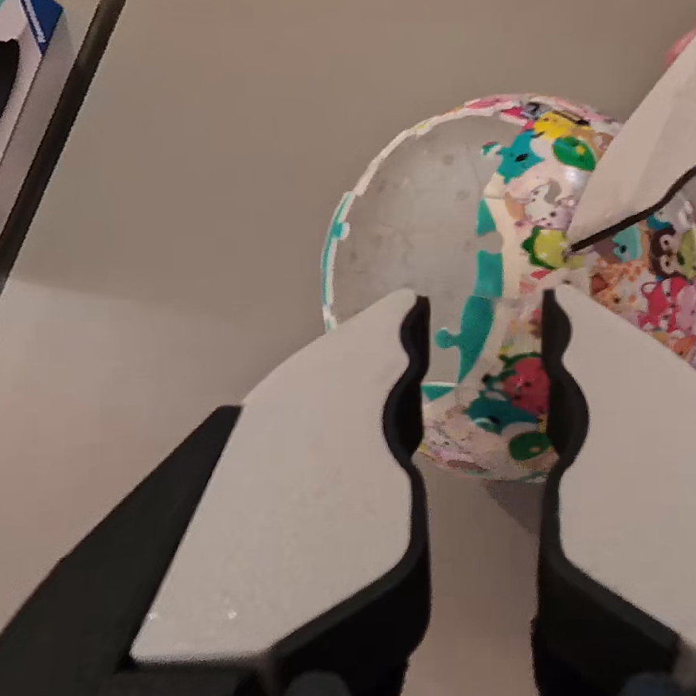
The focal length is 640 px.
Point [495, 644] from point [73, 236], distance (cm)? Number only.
34.8

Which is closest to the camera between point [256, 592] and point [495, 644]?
point [256, 592]

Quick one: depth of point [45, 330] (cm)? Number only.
44.1

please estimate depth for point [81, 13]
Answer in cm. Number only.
48.7

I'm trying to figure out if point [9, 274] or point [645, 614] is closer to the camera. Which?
point [645, 614]

